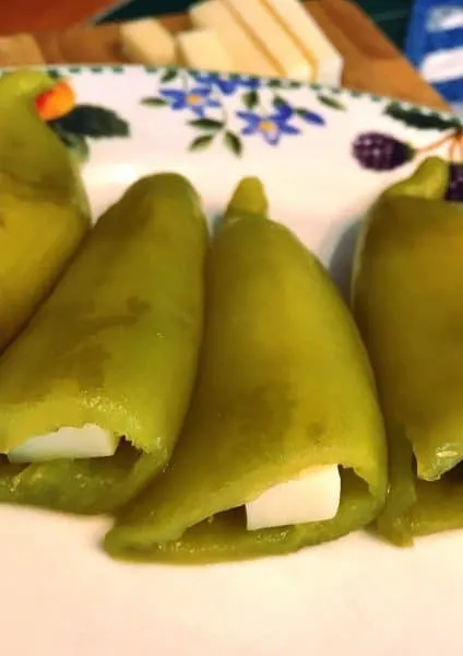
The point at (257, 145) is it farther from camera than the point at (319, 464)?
yes
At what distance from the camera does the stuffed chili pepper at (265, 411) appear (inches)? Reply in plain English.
I'd estimate 11.8 in.
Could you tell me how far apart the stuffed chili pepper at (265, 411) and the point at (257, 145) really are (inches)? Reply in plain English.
Looks like 4.6 in.
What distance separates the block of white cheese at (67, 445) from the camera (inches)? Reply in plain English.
12.0 in or so.
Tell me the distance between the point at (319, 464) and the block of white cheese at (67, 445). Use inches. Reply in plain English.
Estimated: 2.2 in.
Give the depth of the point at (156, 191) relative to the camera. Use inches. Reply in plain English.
About 14.0 in.
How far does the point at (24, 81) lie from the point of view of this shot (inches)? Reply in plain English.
I'd say 14.5 in.
